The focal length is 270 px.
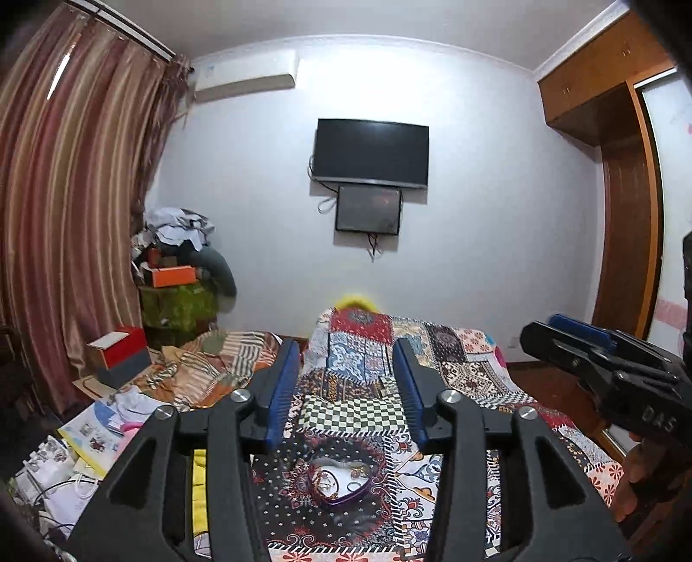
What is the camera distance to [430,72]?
1447 mm

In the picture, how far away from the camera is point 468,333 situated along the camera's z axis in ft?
3.429

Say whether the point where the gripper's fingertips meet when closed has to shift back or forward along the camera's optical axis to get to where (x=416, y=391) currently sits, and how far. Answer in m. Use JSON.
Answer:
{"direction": "back", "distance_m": 0.047}

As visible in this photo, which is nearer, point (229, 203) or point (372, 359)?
point (372, 359)

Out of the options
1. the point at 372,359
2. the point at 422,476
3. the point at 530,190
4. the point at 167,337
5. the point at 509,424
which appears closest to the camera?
the point at 509,424

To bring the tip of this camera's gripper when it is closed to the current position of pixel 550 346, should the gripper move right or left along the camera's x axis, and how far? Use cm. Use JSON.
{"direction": "right", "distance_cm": 10.4}

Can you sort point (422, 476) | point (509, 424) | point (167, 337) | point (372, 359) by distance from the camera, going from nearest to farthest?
point (509, 424)
point (422, 476)
point (372, 359)
point (167, 337)

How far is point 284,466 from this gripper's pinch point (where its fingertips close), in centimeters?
39.8

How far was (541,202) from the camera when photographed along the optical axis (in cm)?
155.6

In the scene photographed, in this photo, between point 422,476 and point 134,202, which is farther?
point 134,202

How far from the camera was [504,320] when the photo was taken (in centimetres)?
173.4

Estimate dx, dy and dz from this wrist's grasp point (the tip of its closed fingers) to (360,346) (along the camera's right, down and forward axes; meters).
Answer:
(0.045, 0.198, 0.766)

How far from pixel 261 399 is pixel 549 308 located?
232.6 cm

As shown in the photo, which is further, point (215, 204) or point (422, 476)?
point (215, 204)

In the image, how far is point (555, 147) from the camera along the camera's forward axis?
1.461 meters

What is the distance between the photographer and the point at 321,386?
692mm

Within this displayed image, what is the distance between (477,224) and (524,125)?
965mm

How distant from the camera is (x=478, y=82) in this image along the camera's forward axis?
4.684 ft

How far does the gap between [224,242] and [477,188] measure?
1810mm

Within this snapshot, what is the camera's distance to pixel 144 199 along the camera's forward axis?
1577 millimetres

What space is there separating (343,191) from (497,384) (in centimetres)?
134.5

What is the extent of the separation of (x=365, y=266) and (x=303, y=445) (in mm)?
1393

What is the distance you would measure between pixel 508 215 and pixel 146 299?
8.265ft

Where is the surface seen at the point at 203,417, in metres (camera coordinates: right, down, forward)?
(-0.046, 0.044, 0.067)

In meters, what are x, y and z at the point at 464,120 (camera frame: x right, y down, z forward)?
(0.831, -1.116, 1.503)

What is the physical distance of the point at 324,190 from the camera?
1.663 m

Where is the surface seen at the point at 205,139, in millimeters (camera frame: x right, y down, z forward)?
(-1095, -1076, 1642)
